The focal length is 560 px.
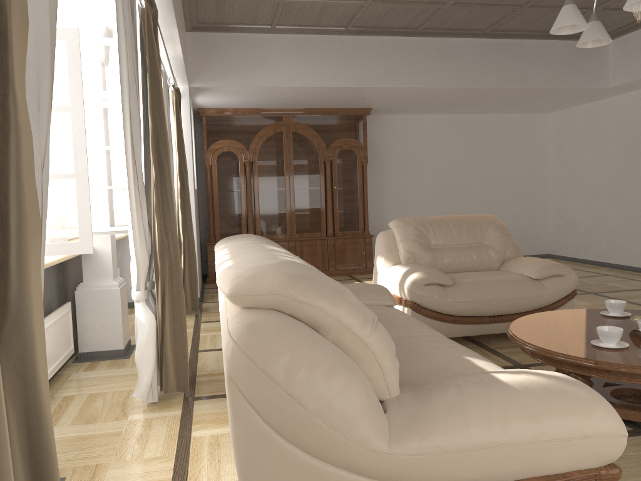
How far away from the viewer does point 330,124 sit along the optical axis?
24.9 feet

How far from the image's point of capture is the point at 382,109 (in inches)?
307

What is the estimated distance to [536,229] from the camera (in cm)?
891

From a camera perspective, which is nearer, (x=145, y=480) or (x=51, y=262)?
(x=145, y=480)

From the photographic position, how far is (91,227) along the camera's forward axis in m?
2.30

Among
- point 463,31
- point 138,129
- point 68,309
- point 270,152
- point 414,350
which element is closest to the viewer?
point 414,350

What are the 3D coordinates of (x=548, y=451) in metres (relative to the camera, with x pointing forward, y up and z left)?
(1.38, -0.52, -0.57)

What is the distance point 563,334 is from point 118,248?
4.55 m

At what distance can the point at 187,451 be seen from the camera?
241 cm

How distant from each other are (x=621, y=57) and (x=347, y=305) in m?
6.59

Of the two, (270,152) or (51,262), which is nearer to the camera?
(51,262)

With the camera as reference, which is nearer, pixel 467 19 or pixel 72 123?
pixel 72 123

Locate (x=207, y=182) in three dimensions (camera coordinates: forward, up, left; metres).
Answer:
(7.31, 0.76, 1.49)

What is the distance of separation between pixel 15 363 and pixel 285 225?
6720 millimetres

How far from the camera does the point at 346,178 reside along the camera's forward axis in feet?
25.2

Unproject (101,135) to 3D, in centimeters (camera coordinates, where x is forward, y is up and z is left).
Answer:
(386, 73, 152)

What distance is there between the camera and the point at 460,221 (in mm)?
4546

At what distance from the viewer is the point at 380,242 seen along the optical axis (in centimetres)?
455

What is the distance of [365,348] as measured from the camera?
1.44 m

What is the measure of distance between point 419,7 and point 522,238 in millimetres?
4694

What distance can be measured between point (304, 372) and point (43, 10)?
3.20ft

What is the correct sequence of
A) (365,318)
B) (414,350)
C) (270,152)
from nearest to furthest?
(365,318) → (414,350) → (270,152)

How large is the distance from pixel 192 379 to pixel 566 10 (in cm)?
282
